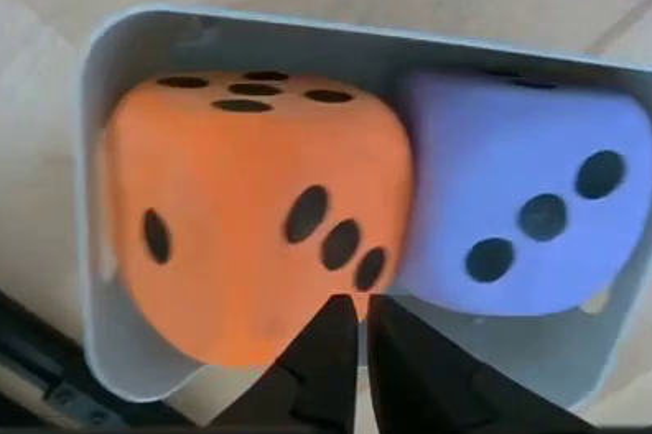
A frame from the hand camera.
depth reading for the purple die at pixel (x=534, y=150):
0.162 m
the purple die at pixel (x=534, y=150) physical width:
0.079 m
